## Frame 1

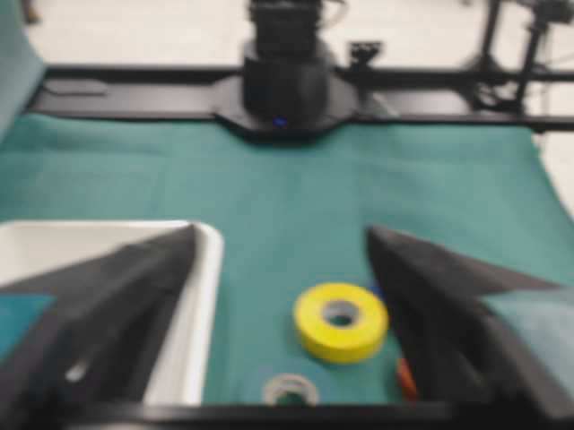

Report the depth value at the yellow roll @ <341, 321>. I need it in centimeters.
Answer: 51
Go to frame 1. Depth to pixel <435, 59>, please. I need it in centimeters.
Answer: 278
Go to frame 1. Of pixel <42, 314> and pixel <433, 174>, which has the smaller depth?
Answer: pixel <42, 314>
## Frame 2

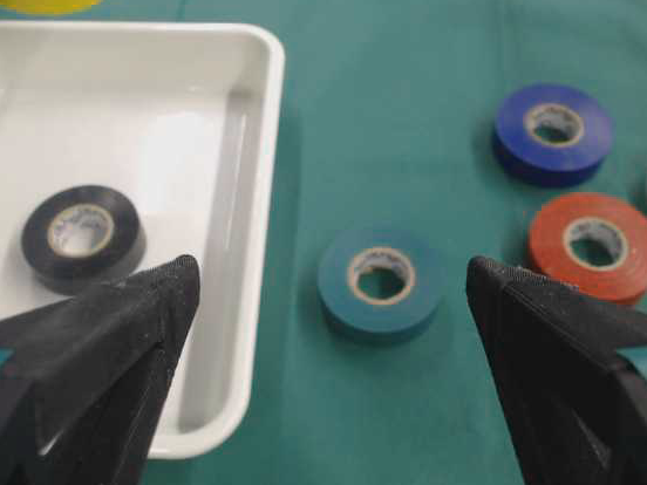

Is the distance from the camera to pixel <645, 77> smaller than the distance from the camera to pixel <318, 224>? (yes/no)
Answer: no
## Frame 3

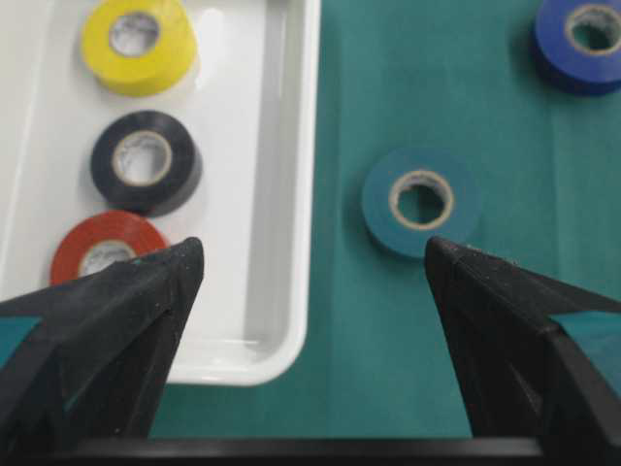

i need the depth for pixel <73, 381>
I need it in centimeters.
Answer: 9
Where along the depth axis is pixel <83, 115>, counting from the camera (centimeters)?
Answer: 43
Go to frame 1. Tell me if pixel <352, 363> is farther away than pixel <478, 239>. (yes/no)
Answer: no
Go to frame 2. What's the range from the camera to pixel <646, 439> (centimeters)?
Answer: 9
